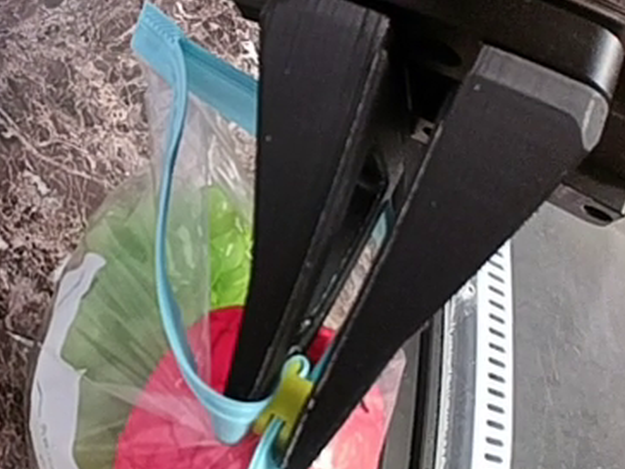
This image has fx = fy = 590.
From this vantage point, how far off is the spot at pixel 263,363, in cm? Somewhere near 9.6 cm.
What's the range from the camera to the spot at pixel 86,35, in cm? About 31.2 cm from the camera.
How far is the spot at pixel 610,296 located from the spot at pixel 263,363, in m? 0.515 m
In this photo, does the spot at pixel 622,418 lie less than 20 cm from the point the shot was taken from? no
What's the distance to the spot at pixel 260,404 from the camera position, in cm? The depth is 10.1 cm.
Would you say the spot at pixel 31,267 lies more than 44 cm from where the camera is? no
